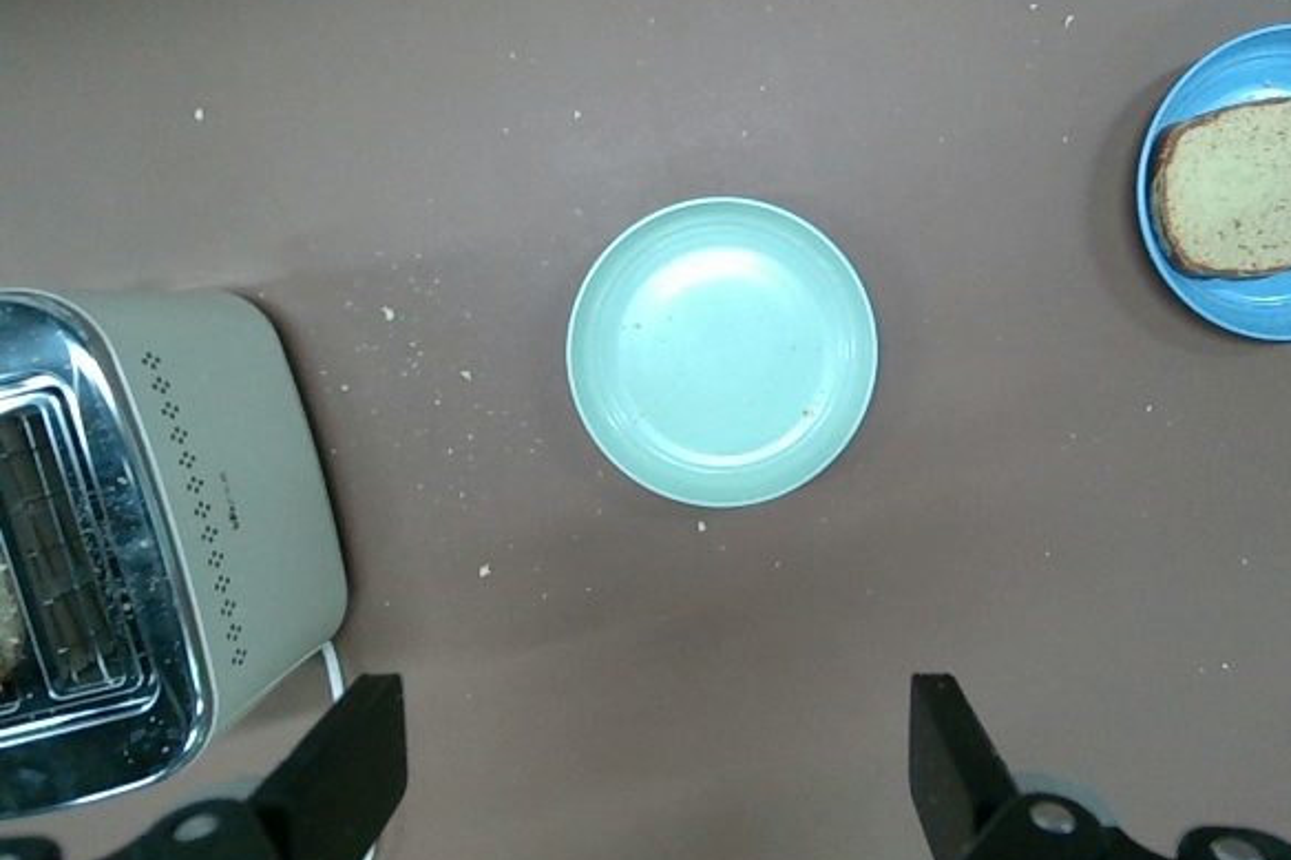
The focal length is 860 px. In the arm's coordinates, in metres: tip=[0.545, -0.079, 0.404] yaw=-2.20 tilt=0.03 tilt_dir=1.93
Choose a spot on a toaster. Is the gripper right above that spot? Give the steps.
Toaster: pixel (173, 569)
Where the gripper would land: (710, 392)
Gap right in the image ≈ -0.250 m
Gap up in the image ≈ -0.054 m
Image right, in the arm's axes = (cos(yaw), sin(yaw)) = (cos(-2.20), sin(-2.20)) = (-0.589, -0.808)
Image up, in the arm's axes = (-sin(yaw), cos(yaw)) = (0.808, -0.589)
Move = gap right × image right + gap up × image up = -0.250 × (-0.589, -0.808) + (-0.054) × (0.808, -0.589) = (0.104, 0.234) m
Target = tip + move = (0.545, -0.079) + (0.104, 0.234) = (0.649, 0.155) m
Distance to move = √(0.104² + 0.234²) = 0.256 m
Lined up (within 0.02 m)? 0.256 ≥ 0.02, so no
